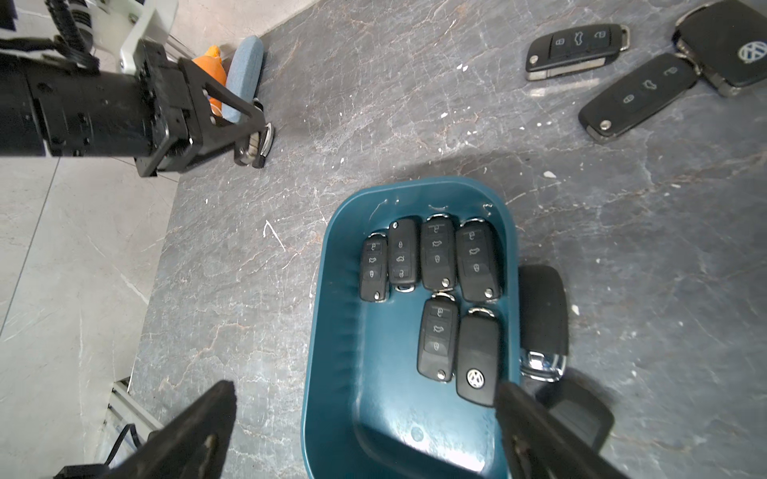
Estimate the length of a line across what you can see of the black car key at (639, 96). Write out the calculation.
Actual span ≈ 3.4 cm
Endpoints: (626, 75), (652, 115)
Span in the image = √((652 - 626)² + (115 - 75)²) = 48 px
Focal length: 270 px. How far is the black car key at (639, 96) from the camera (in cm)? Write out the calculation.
Distance = focal length · actual span / span in the image = 270 · 3.4 / 48 = 19.1 cm
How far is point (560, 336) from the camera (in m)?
0.20
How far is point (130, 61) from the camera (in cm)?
20.3
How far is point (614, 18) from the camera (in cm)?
23.0
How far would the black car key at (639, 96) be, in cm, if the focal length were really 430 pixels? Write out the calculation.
Distance = focal length · actual span / span in the image = 430 · 3.4 / 48 = 30.5 cm
